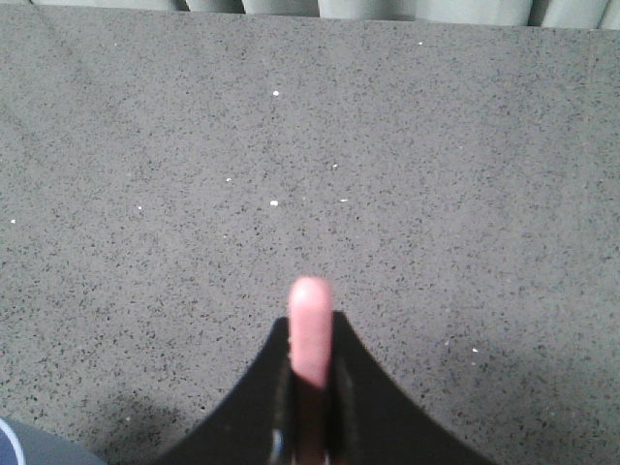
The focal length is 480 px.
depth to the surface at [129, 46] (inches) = 19.1
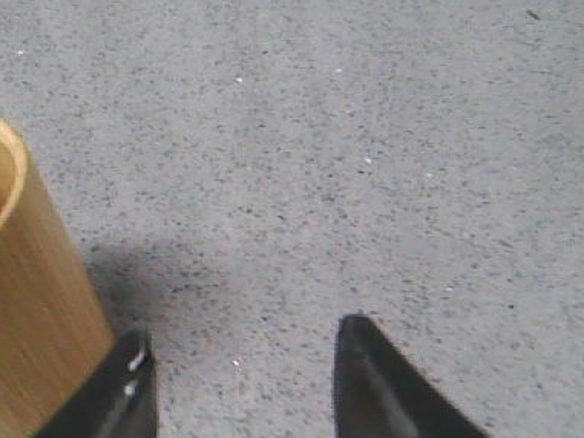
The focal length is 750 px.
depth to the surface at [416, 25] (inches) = 18.2
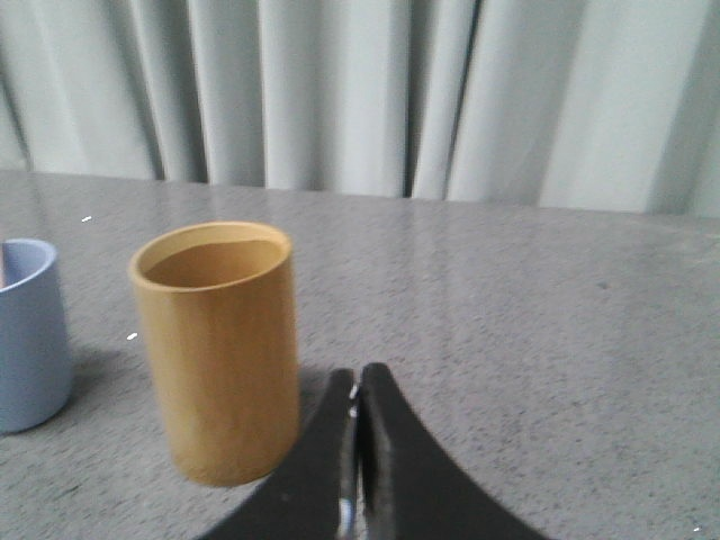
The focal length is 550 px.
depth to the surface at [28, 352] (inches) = 13.0
